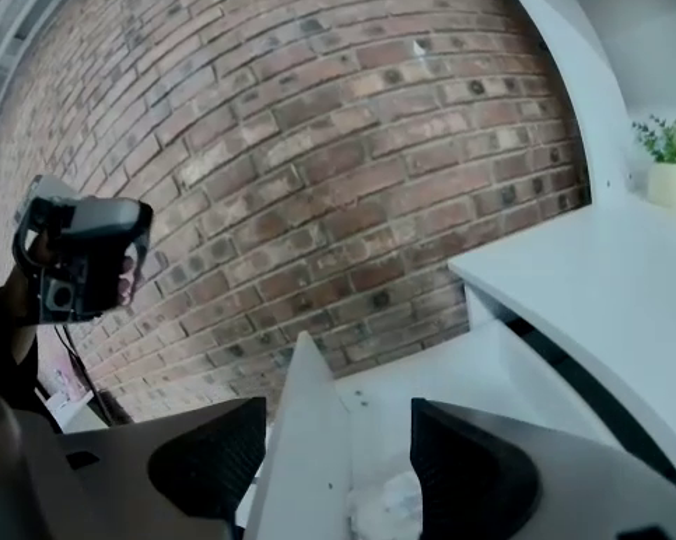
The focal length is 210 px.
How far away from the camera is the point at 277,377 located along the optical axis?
510mm

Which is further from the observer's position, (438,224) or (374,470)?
(438,224)

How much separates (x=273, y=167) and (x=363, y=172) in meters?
0.164

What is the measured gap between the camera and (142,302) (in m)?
0.442

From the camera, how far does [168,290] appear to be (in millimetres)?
434

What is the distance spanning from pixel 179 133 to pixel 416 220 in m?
0.509

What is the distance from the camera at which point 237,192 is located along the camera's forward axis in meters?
0.381

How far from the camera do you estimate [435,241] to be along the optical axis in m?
0.413

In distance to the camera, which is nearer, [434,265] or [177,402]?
[434,265]

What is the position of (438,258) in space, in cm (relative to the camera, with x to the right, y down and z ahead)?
(21.0, -2.8, 42.3)

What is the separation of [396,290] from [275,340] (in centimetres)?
30.6

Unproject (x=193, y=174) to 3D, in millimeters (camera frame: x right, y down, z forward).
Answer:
(-286, -201, 366)

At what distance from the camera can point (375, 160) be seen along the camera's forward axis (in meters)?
0.371

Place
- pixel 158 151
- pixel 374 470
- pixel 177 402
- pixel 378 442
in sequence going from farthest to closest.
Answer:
pixel 177 402, pixel 158 151, pixel 378 442, pixel 374 470

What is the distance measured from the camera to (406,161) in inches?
14.62

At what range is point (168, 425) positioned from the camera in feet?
0.138

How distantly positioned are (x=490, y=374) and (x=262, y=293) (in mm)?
465

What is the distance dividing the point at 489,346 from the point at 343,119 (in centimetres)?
46.4

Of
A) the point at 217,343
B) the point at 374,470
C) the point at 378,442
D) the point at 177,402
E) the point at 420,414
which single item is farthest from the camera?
the point at 177,402

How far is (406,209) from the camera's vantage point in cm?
39.6

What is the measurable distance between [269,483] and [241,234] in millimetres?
402

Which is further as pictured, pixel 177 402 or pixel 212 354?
pixel 177 402

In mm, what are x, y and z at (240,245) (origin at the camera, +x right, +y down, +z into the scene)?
(-198, -53, 410)
